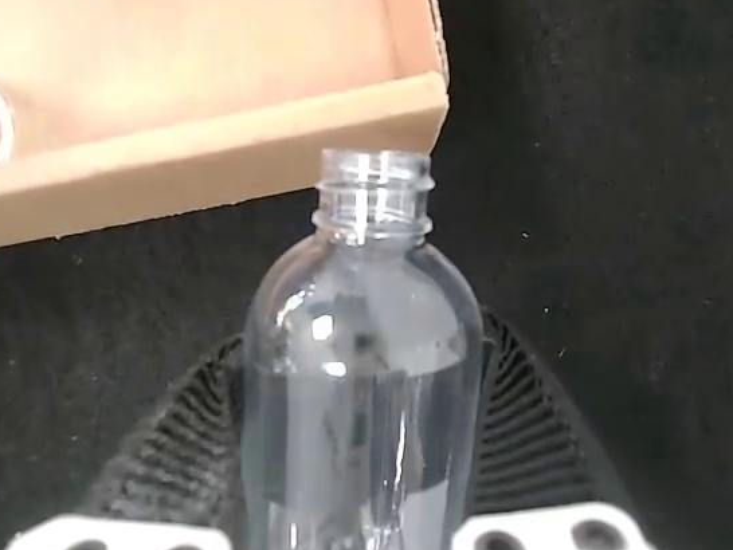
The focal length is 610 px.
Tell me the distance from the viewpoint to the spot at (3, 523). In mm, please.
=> Around 169 mm.
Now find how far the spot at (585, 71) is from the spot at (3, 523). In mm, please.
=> About 202 mm apart.
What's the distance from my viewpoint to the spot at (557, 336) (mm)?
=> Roughly 167 mm.
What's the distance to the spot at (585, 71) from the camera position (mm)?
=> Maybe 168 mm.
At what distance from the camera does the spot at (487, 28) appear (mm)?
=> I'd say 169 mm.
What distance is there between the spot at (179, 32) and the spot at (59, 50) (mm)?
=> That's roughly 33 mm.
